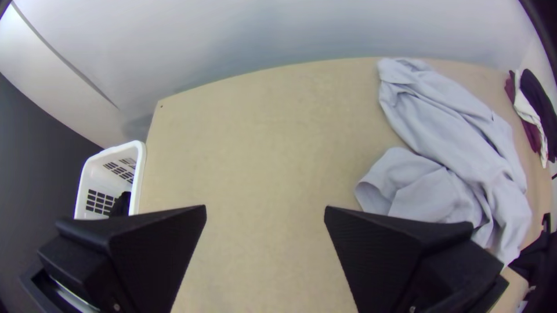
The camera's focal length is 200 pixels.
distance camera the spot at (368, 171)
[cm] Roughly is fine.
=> approx. 27 cm
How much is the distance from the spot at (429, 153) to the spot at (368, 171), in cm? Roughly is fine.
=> approx. 11 cm
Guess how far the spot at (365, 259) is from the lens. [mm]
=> approx. 65 mm
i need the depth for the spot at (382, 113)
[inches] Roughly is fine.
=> approx. 12 in
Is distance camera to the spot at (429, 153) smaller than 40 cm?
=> yes
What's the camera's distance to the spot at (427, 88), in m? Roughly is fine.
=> approx. 0.25 m
